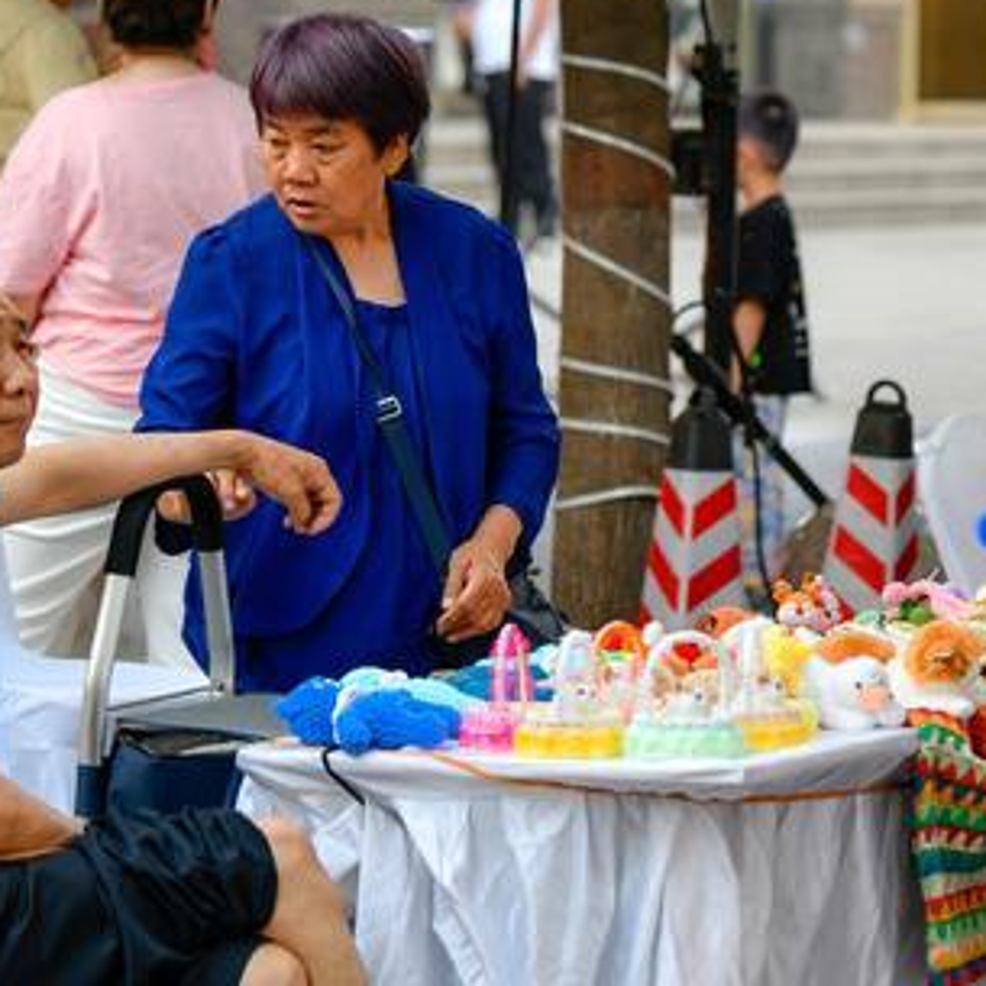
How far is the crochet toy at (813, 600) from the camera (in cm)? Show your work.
Edge pixels: (774, 610), (852, 611)
Physical span ≈ 12.7 cm
Span in the image = √((852 − 774)² + (611 − 610)²) = 78 px
Focal length ≈ 3700 px
Depth = focal length × physical span ÷ span in the image = 3700 × 12.7 ÷ 78 = 602.4 cm
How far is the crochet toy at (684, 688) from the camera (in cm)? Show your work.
Edge pixels: (684, 631), (684, 760)
Physical span ≈ 18.0 cm
Span in the image = 760 − 631 = 129 px
Depth = focal length × physical span ÷ span in the image = 3700 × 18.0 ÷ 129 = 516.3 cm
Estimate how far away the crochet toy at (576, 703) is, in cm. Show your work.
Edge pixels: (575, 630), (575, 760)
Physical span ≈ 17.9 cm
Span in the image = 760 − 630 = 130 px
Depth = focal length × physical span ÷ span in the image = 3700 × 17.9 ÷ 130 = 509.5 cm
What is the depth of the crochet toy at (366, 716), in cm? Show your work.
Edge pixels: (277, 714), (482, 701)
Physical span ≈ 27.9 cm
Span in the image = √((482 − 277)² + (714 − 701)²) = 205 px
Depth = focal length × physical span ÷ span in the image = 3700 × 27.9 ÷ 205 = 503.6 cm
